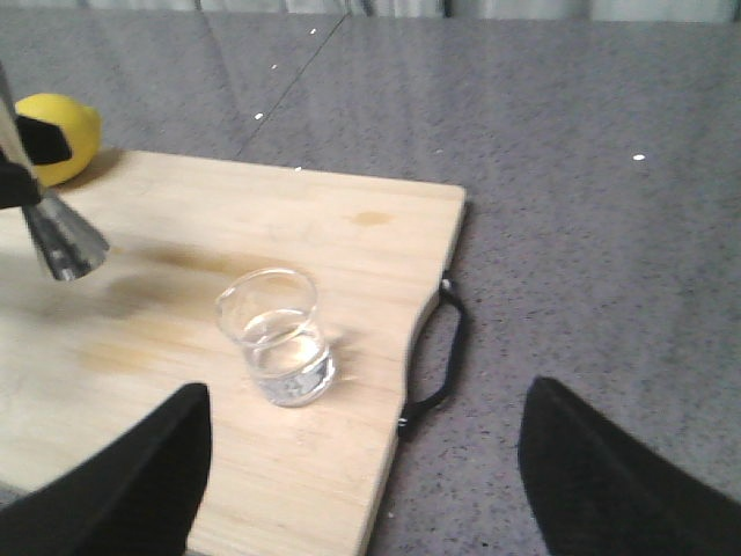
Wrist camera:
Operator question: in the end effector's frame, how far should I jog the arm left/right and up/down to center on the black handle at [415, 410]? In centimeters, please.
It's 2.2 cm right and 10.2 cm down.
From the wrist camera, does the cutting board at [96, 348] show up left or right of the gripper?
That's left.
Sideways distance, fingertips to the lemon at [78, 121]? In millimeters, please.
Close to 225 mm left.
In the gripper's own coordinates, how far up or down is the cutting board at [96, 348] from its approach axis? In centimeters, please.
You'd move 9.5 cm down.
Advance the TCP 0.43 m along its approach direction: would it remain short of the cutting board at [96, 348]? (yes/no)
No
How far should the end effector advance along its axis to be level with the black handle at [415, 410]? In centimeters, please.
15.0 cm in the pointing direction.
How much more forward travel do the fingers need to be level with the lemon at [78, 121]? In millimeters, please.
358 mm in the pointing direction.
